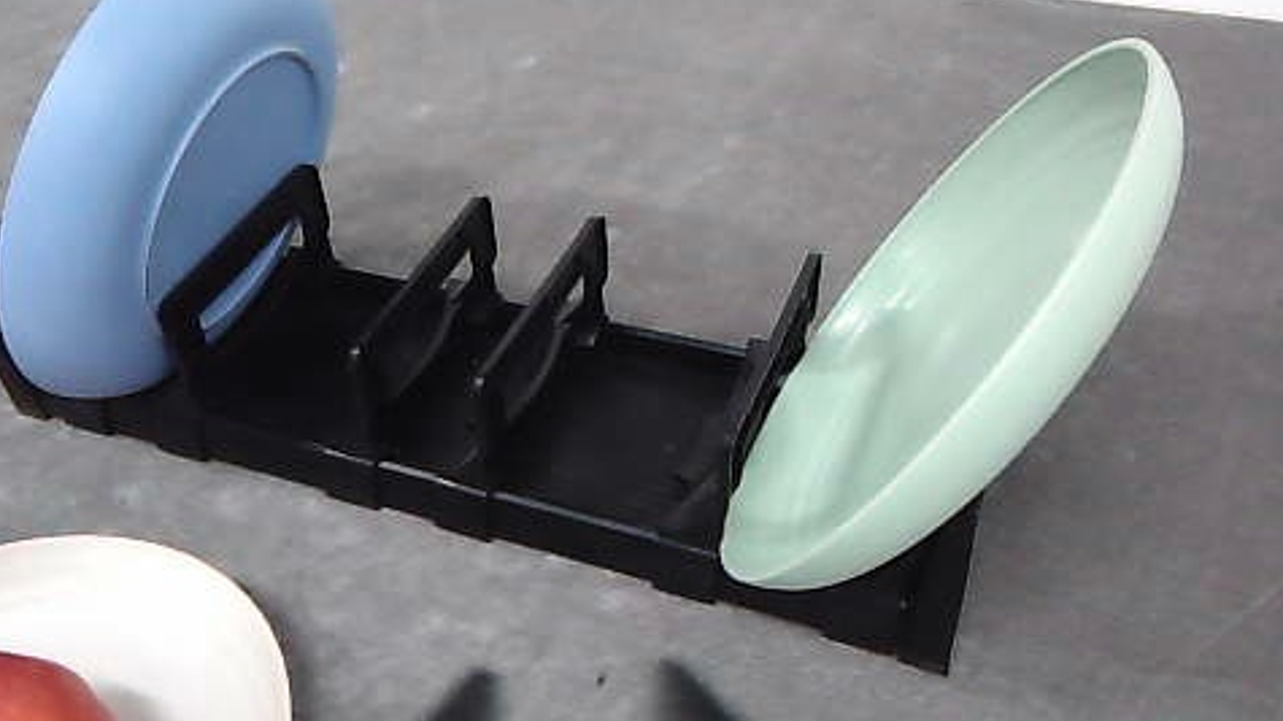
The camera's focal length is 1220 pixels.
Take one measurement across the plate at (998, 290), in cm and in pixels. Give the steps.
True span ≈ 17.4 cm
Opposite edges: (762, 585), (1168, 77)
Apparent span = sqrt((1168 - 762)^2 + (585 - 77)^2) = 650 px
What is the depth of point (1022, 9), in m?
0.71
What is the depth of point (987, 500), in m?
0.45
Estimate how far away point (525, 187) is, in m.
0.63
